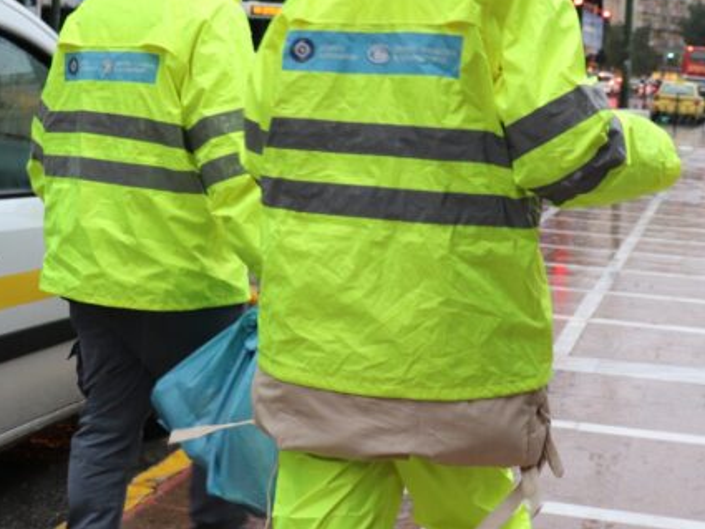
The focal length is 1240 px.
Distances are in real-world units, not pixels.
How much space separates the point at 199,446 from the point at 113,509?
1.51 feet

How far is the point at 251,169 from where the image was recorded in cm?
265

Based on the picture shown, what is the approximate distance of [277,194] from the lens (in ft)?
7.98

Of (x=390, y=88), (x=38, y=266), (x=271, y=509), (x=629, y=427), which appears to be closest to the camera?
(x=390, y=88)

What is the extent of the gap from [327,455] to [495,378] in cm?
35

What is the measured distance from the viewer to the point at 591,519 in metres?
4.41

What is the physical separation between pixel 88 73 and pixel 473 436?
4.74 ft

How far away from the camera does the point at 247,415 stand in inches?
113

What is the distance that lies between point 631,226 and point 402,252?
36.9 feet

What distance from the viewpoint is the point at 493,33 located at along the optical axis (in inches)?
89.2

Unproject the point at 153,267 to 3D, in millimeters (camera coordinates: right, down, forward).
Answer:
(-491, 8, 3062)

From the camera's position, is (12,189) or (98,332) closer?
(98,332)

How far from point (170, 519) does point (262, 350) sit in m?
1.84

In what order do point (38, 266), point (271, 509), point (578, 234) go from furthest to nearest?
point (578, 234), point (38, 266), point (271, 509)

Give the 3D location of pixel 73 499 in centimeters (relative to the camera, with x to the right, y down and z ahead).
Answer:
(-72, 61, 325)

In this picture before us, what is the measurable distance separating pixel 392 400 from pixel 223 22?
120 cm

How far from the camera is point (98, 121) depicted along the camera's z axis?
310 centimetres

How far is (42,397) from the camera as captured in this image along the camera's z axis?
4.18 metres

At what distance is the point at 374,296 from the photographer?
7.56ft

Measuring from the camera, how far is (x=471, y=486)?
2.46 m

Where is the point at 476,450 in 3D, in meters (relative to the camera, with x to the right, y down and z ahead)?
(0.23, 0.35, 2.36)

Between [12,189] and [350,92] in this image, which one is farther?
[12,189]

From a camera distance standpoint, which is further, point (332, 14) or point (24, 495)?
point (24, 495)
